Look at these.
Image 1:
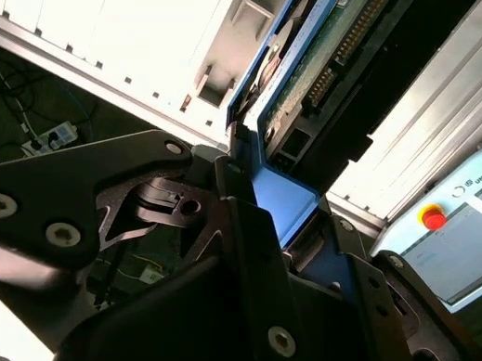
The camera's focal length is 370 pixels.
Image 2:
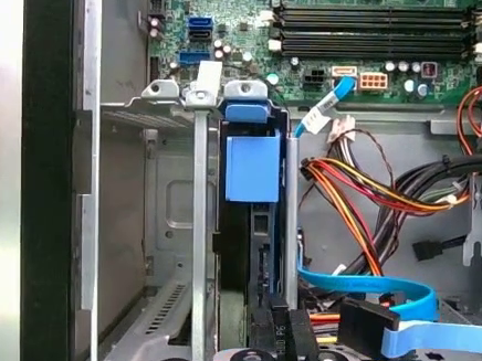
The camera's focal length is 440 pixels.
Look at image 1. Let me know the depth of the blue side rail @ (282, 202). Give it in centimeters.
In camera coordinates, the blue side rail @ (282, 202) has a depth of 13.3 cm.

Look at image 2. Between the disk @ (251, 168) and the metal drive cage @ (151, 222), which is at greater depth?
From the camera's viewpoint, the farther of the disk @ (251, 168) and the metal drive cage @ (151, 222) is the metal drive cage.

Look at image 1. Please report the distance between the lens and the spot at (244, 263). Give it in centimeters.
Measured from the camera, the spot at (244, 263) is 8.0 cm away.

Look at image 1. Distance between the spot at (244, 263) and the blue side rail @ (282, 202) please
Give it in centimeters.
Measured in 3D, the distance from the spot at (244, 263) to the blue side rail @ (282, 202) is 5.6 cm.

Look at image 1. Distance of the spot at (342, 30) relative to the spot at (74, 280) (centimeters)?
The 3D distance between the spot at (74, 280) and the spot at (342, 30) comes to 11.1 cm.

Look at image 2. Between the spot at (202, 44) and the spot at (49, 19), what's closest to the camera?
Between the spot at (202, 44) and the spot at (49, 19), the one closer to the camera is the spot at (49, 19).

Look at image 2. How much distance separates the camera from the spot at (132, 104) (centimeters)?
The spot at (132, 104) lies at roughly 18.4 cm from the camera.

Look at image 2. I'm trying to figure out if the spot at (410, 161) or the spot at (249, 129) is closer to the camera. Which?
Checking the spot at (410, 161) against the spot at (249, 129), the one with less depth is the spot at (249, 129).

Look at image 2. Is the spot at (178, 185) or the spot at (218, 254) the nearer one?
The spot at (178, 185) and the spot at (218, 254) differ in depth, and the closer of them is the spot at (218, 254).

